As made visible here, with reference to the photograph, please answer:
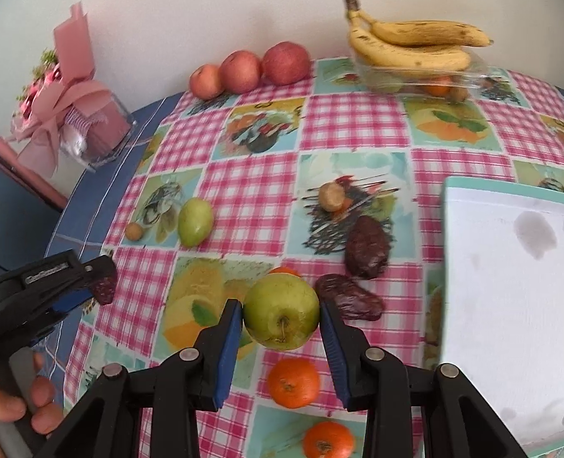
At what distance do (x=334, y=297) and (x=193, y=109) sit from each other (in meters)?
0.418

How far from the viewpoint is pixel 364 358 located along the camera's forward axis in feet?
0.240

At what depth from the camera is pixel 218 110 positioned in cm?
38.2

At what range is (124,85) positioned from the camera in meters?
0.484

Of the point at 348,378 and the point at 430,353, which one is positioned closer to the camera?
the point at 348,378

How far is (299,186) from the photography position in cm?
26.0

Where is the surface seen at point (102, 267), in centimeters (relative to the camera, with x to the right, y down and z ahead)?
(-15.3, 3.1, 17.8)

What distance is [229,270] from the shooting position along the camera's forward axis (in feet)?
0.783

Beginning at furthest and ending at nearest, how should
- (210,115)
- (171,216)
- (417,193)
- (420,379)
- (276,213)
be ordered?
(210,115), (171,216), (276,213), (417,193), (420,379)

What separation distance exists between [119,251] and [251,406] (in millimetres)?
268

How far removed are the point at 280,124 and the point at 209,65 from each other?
0.221 metres

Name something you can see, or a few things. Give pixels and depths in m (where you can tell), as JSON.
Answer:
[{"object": "green pear-like fruit", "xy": [194, 221], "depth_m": 0.241}, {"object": "pink flower box", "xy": [74, 120], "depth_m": 0.316}, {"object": "white board", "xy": [530, 300]}, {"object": "small brown fruit", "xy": [134, 230], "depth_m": 0.289}, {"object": "green apple", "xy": [281, 313], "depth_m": 0.107}]

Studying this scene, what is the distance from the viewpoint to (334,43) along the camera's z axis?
0.357 meters

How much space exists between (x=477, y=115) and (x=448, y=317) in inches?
10.08

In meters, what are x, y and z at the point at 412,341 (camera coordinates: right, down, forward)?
(0.099, 0.084, 0.162)

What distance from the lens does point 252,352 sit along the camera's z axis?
0.639 ft

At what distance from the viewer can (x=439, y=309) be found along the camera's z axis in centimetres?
16.6

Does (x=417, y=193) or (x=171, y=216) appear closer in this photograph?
(x=417, y=193)
